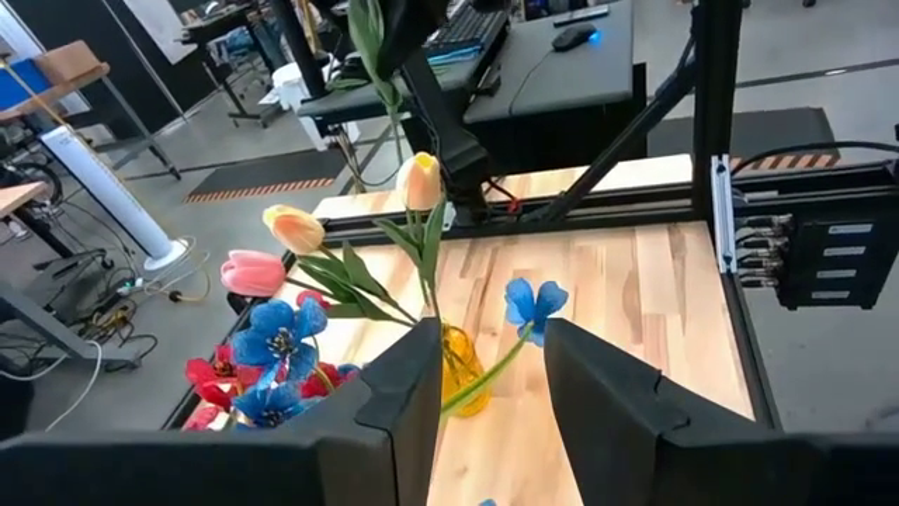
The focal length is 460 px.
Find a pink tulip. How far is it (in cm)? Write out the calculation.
Position in the image: (254, 274)
Opposite edges: (221, 273), (285, 273)
Span in pixels = 285 − 221 = 64 px
Real span ≈ 4.6 cm
Depth = focal length × real span / span in pixels = 460 × 4.6 / 64 = 33.1 cm
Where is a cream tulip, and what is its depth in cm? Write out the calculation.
Position in the image: (419, 189)
Opposite edges: (419, 152), (419, 210)
Span in pixels = 210 − 152 = 58 px
Real span ≈ 4.2 cm
Depth = focal length × real span / span in pixels = 460 × 4.2 / 58 = 33.3 cm
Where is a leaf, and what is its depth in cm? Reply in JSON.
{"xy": [410, 250], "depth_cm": 39.2}
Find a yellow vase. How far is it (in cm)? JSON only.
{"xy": [460, 350], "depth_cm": 49.2}
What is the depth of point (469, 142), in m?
0.728
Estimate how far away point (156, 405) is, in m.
2.065
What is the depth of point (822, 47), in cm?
244.2
